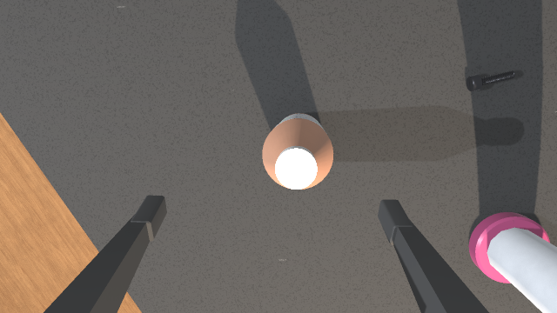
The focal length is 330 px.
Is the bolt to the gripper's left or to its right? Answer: Right.
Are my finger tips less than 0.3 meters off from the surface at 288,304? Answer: No.
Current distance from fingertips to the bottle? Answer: Approx. 0.087 meters.
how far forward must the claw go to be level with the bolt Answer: Approx. 0.259 meters.
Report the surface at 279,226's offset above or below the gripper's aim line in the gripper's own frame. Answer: Down: 0.202 meters.
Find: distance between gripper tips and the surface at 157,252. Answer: Approx. 0.383 meters.
